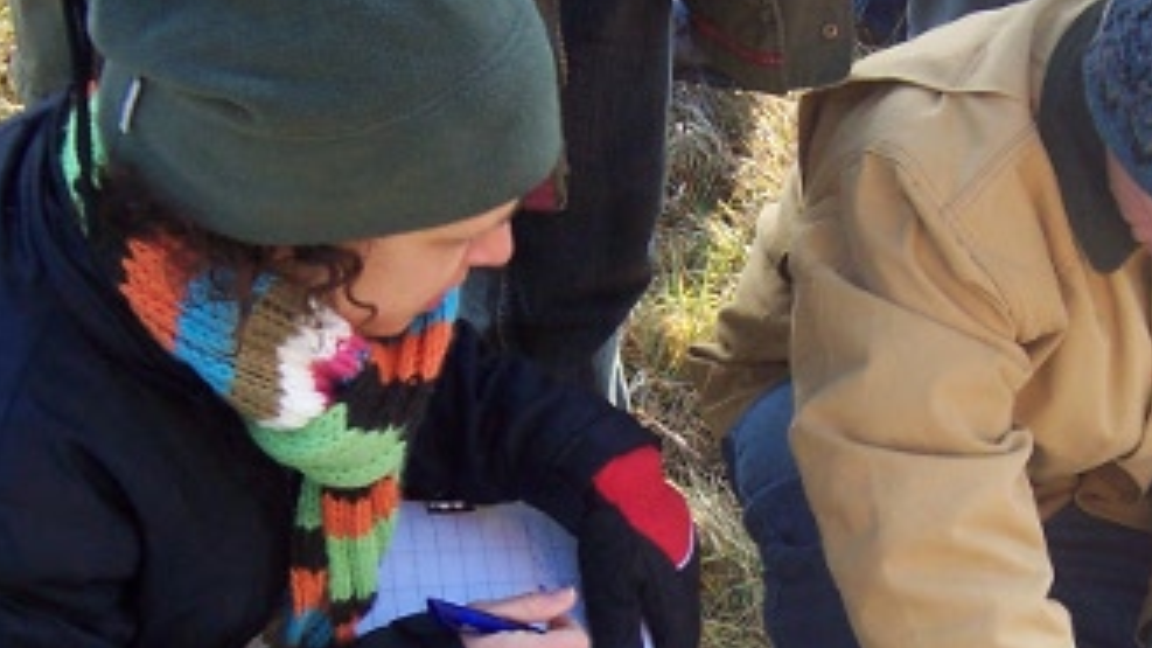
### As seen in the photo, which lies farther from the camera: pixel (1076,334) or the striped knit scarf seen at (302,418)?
pixel (1076,334)

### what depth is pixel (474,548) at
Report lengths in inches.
about 68.6 in

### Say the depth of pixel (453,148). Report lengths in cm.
about 136.4 cm

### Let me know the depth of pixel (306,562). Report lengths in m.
about 1.561 m

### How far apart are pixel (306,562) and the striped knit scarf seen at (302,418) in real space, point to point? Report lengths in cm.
about 15.1 cm

